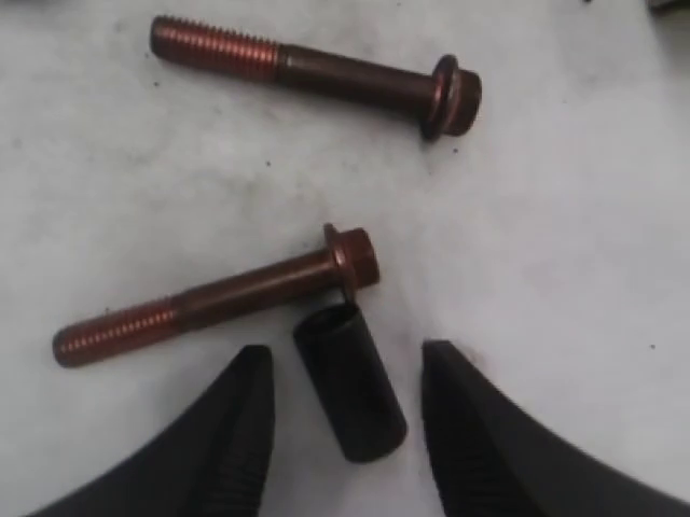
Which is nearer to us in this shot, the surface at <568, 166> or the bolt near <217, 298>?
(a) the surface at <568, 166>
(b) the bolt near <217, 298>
b
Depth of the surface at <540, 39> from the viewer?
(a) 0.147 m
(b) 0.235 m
a
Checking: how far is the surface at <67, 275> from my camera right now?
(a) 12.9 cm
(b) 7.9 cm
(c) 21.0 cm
a
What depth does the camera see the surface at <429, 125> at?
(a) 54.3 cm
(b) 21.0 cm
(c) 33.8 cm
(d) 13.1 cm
d
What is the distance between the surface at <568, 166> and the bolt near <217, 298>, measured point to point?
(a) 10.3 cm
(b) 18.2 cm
a
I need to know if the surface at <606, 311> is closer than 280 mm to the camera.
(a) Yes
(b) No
a
